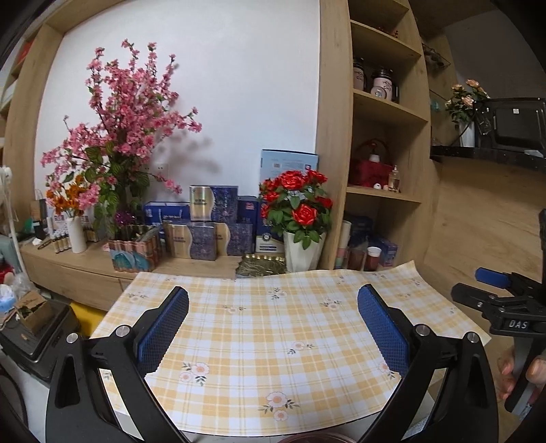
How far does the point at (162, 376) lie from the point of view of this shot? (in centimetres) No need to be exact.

31 cm

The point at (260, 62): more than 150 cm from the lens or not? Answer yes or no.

no

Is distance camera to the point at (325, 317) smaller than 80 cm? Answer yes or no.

yes

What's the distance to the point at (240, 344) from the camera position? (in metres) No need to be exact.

0.45 m

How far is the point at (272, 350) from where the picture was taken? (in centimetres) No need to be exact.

44 cm

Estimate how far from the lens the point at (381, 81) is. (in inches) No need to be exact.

30 in

